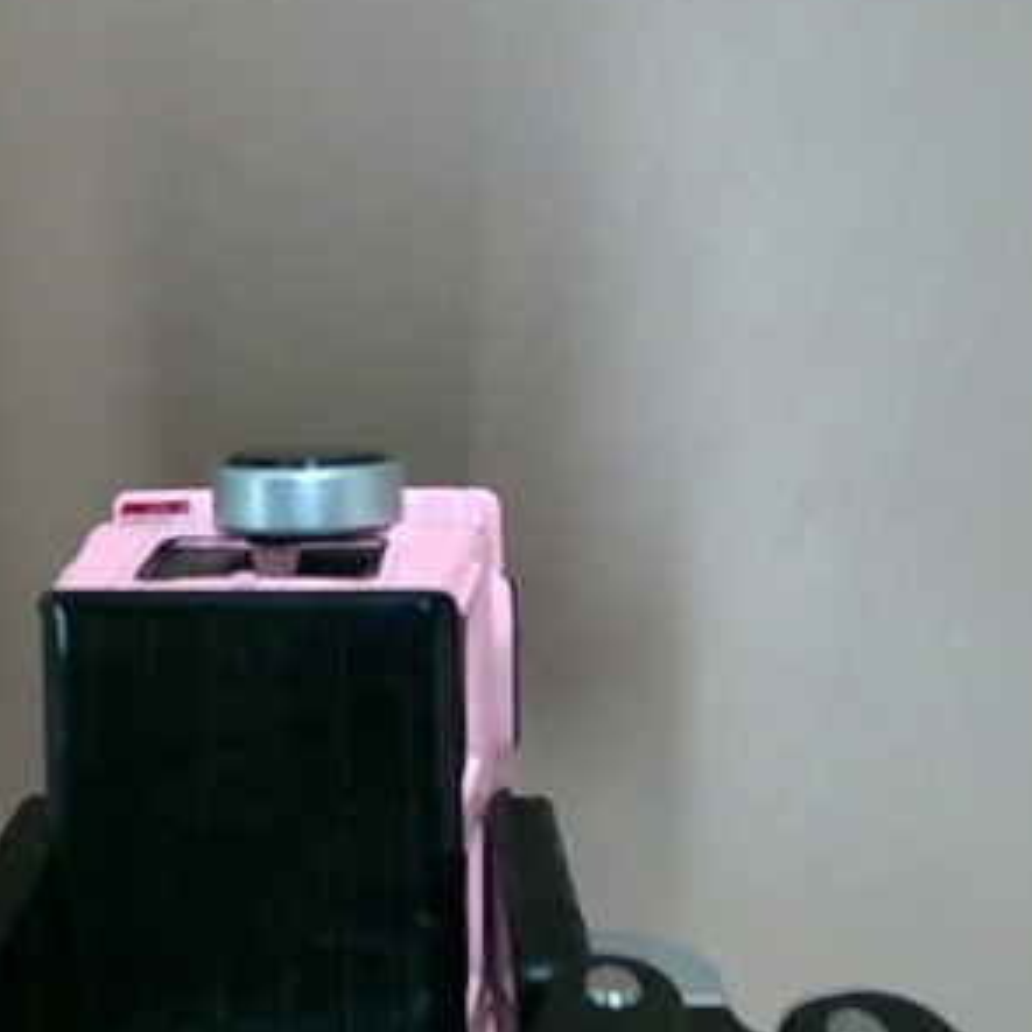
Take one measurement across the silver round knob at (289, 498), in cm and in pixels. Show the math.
Actual size ≈ 1.9 cm
Opposite edges: (215, 498), (400, 498)
Size in the image = 400 − 215 = 185 px
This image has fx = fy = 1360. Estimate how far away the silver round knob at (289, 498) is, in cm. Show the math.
Distance from the camera = focal length × actual size ÷ size in the image = 1360 × 1.9 ÷ 185 = 14.0 cm
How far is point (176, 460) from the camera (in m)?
0.214
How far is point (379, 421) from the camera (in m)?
0.210
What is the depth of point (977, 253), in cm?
19.9
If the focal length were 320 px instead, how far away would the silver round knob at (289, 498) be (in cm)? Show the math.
Distance from the camera = focal length × actual size ÷ size in the image = 320 × 1.9 ÷ 185 = 3.3 cm
